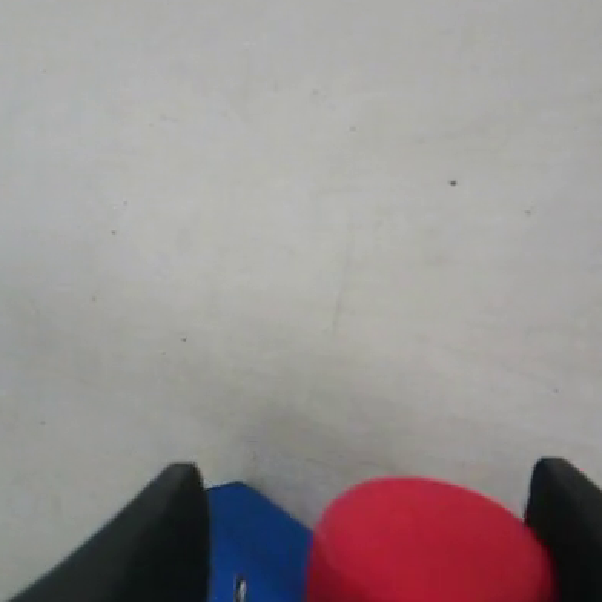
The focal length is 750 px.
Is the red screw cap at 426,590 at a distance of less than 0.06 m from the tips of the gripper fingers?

Yes

